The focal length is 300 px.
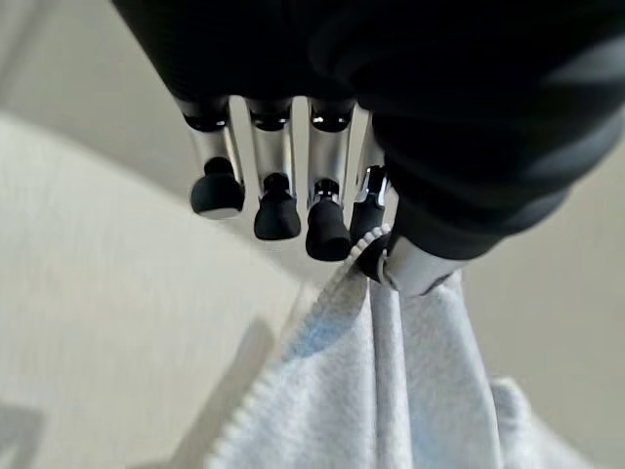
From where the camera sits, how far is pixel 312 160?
151 millimetres

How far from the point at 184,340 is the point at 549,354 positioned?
0.499 meters

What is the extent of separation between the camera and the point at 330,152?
5.60 inches

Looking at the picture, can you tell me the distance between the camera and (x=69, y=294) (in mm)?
253

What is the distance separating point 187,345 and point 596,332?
1.852ft

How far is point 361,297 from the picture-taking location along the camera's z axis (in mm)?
145

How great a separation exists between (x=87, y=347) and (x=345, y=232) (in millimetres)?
253

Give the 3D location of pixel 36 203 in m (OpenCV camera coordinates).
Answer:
(-0.220, -0.038, 0.239)

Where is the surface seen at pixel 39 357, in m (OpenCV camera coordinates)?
(-0.217, 0.081, 0.238)

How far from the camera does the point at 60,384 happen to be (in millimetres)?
243

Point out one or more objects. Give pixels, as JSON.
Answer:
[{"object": "garment", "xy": [391, 391]}]

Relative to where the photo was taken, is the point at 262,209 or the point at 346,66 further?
the point at 262,209

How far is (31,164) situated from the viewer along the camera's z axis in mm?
238

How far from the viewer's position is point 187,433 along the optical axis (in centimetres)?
28.0

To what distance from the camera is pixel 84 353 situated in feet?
0.835

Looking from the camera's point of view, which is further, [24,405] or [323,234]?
[24,405]

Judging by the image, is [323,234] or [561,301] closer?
[323,234]

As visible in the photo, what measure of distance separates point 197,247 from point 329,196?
0.237 metres
